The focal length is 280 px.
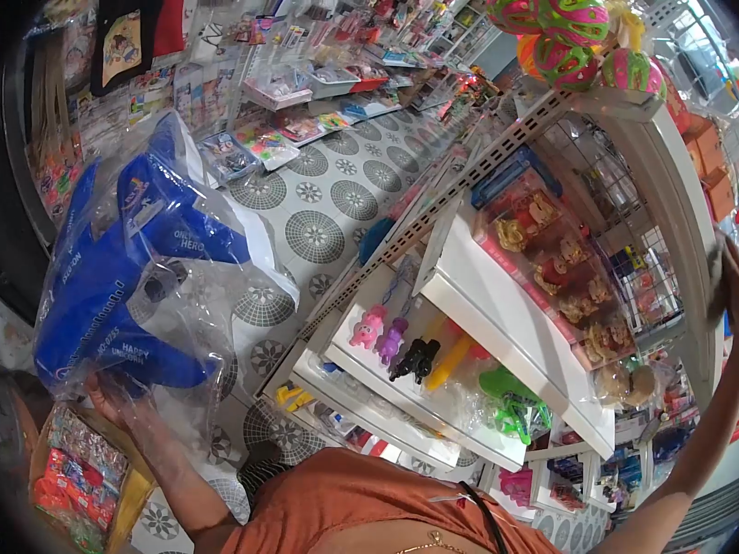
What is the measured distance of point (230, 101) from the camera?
1.249 meters

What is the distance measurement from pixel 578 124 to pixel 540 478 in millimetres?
1635

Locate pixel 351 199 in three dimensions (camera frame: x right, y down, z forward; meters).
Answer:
(-0.128, -0.548, 1.965)

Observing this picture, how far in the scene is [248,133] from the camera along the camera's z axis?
155.9 cm

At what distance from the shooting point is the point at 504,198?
417 millimetres

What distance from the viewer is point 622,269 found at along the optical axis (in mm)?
469

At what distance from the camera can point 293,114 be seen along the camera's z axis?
1878mm

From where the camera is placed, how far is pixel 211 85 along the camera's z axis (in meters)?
1.010

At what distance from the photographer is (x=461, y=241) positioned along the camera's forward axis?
37.2 cm

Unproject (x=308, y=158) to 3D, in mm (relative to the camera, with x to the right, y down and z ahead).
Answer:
(-452, -869, 1917)

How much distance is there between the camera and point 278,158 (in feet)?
5.289

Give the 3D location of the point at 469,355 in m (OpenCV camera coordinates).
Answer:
(0.245, 0.193, 0.649)

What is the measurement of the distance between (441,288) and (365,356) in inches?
11.55

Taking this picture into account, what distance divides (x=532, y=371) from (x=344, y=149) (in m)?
2.255

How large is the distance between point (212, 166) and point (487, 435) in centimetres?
165.3

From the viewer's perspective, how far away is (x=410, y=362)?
0.567m

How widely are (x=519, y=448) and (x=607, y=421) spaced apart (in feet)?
0.942
